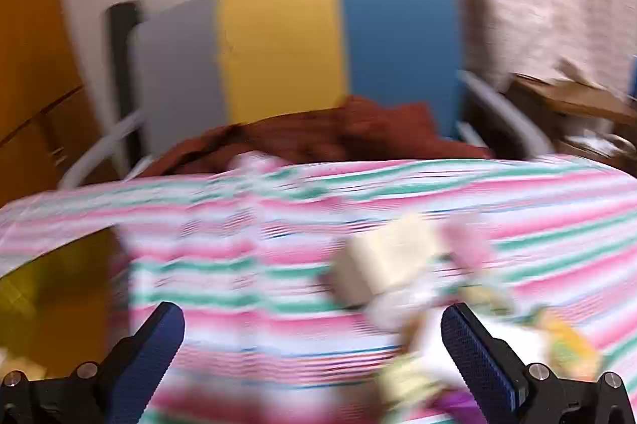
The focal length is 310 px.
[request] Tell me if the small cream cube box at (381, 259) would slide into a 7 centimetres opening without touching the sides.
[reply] Yes.
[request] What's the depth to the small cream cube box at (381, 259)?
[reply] 239 millimetres.
